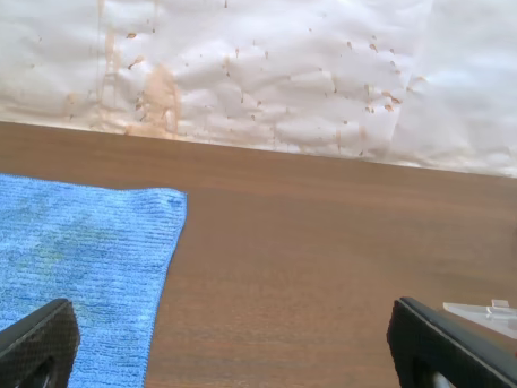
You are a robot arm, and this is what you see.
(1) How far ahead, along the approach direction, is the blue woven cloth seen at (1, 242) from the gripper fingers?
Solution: Approx. 8.1in.
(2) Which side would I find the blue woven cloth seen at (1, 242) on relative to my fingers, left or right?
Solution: Left.
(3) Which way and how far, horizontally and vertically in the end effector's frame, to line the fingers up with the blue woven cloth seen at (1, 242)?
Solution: 9.0in left, 5.2in down.
